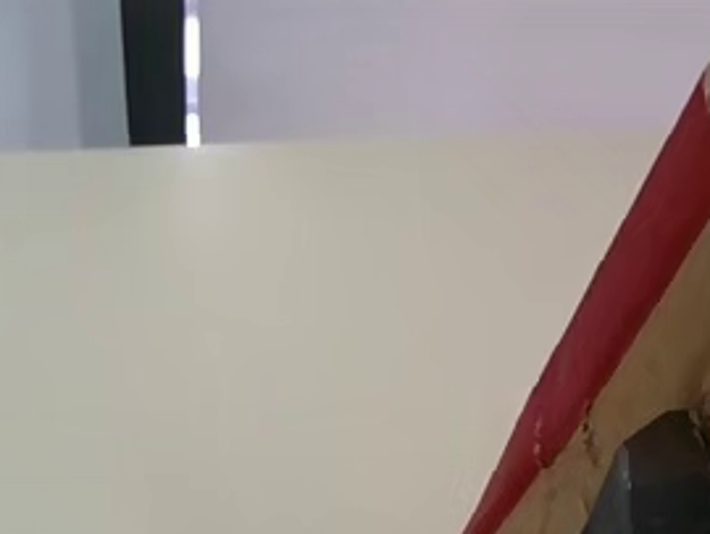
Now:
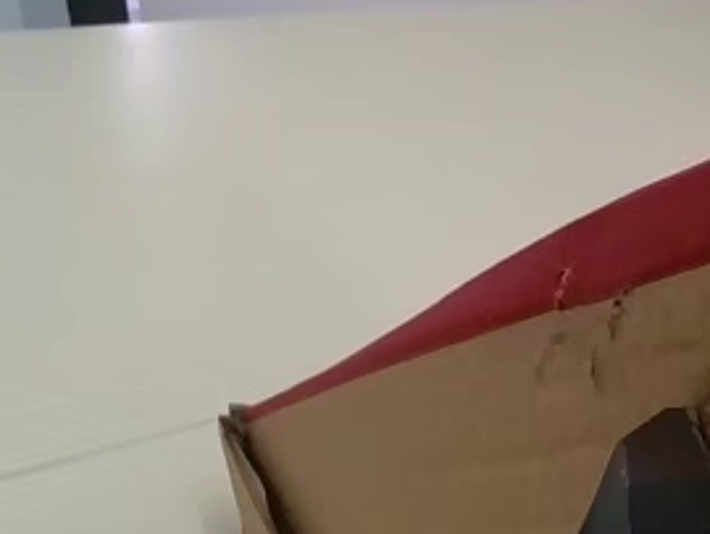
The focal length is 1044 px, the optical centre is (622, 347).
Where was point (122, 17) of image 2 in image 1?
[175, 128]
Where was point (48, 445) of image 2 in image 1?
out of view
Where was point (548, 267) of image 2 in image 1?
on the gripper
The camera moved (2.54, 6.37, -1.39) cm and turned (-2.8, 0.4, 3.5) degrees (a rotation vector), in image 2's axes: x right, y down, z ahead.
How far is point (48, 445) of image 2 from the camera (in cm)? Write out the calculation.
Same point in image 1: out of view, so can't triangulate
Depth by eye ≈ 28.9 cm
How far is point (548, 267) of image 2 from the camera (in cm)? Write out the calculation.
Same point in image 1: it moves with the camera, so can't triangulate
Depth by eye ≈ 12.5 cm
